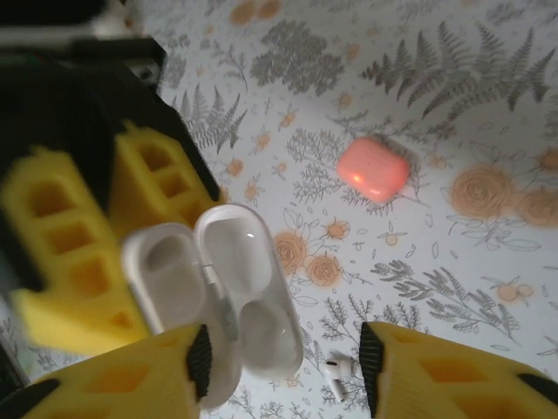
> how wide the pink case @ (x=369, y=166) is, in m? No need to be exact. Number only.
0.06
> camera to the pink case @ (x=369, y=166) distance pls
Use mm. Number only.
290
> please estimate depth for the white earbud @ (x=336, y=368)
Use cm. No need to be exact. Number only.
27
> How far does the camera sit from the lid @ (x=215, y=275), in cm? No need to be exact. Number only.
10
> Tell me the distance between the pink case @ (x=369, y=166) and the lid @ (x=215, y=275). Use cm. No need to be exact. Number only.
22
